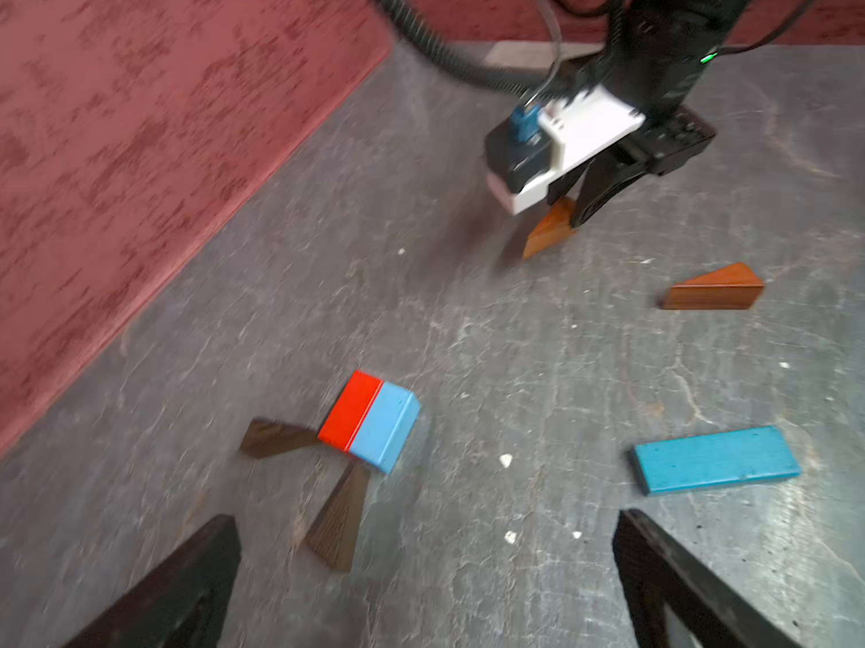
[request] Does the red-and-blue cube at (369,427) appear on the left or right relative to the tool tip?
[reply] left
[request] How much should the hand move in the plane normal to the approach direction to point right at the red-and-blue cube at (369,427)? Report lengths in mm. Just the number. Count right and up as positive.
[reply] [-45, -122]
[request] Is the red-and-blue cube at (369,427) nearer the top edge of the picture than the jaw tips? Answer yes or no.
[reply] yes
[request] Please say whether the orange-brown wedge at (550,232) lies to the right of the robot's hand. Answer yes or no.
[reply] yes
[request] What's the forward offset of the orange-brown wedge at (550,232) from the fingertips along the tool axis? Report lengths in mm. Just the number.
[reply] 264
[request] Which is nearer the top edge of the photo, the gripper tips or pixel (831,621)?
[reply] the gripper tips
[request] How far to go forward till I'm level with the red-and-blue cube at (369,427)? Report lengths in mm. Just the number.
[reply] 168
